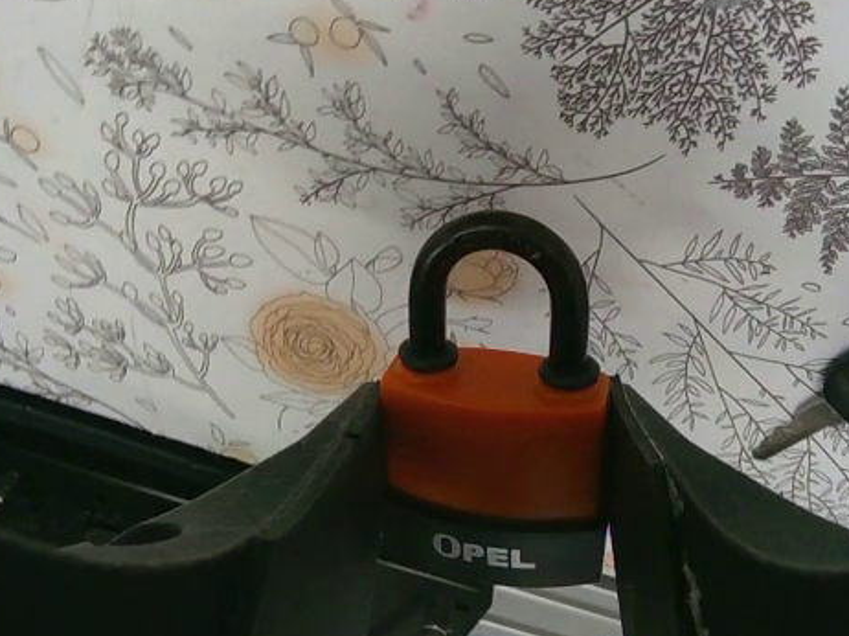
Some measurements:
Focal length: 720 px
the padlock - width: 40 millimeters
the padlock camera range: 124 millimeters
